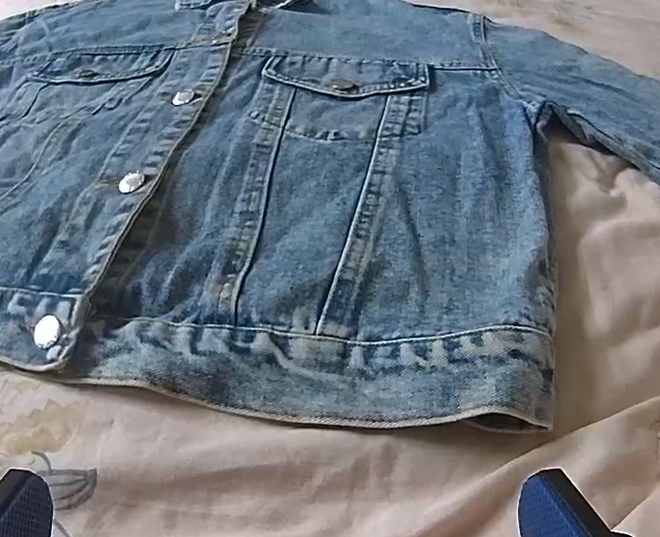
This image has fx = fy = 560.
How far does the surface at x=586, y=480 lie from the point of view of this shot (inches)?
Roughly 8.0 inches
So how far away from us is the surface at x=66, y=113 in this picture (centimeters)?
Roughly 36.9 centimeters
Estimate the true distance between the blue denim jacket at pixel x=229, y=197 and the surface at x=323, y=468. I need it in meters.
Roughly 0.167 meters
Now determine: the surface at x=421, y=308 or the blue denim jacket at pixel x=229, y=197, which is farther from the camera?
The blue denim jacket at pixel x=229, y=197
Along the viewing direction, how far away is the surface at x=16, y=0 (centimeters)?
Roughly 62.6 centimeters
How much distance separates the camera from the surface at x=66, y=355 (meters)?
Roughly 0.225 meters
